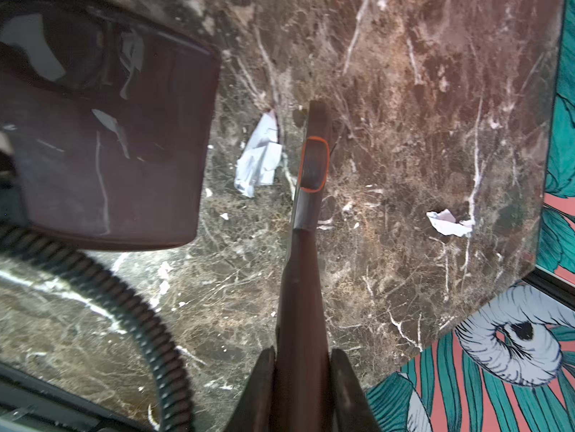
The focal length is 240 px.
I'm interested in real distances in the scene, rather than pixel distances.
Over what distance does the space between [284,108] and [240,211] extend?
0.106 meters

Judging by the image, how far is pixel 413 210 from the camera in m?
0.327

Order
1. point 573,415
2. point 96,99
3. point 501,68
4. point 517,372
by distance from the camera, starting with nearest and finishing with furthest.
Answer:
1. point 96,99
2. point 501,68
3. point 573,415
4. point 517,372

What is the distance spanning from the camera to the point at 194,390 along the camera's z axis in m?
0.338

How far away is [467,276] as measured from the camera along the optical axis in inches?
16.73

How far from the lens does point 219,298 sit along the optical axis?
11.51 inches

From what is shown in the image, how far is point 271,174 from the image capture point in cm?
25.3

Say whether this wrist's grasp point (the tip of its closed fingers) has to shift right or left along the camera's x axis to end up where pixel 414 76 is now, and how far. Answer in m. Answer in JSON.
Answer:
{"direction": "right", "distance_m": 0.132}

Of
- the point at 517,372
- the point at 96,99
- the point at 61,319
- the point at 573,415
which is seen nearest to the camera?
the point at 96,99

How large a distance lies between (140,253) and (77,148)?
98mm

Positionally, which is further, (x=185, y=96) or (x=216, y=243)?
(x=216, y=243)

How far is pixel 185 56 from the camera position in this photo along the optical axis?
7.85 inches

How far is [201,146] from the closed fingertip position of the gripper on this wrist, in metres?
0.193

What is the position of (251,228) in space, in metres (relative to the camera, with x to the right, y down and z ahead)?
(-0.039, 0.013, 0.270)

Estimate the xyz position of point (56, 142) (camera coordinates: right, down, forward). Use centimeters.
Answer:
(-17.6, -5.3, 19.6)

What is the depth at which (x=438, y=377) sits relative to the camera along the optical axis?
1.618 feet

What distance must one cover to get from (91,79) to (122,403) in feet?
1.133

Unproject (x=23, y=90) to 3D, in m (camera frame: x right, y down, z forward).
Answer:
(-0.182, -0.081, 0.182)

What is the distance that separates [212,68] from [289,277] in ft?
0.585

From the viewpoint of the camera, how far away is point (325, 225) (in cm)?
29.6

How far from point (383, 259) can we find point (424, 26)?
259 mm

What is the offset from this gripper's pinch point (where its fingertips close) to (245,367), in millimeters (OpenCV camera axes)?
(-64, 153, 257)

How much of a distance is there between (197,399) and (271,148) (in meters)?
0.344

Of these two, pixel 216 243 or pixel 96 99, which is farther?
pixel 216 243

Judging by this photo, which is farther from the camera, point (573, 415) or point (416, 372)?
point (416, 372)

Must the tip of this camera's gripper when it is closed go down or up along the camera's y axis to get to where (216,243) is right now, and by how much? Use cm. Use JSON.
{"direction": "up", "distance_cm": 2.5}

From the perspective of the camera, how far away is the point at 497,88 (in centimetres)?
29.0
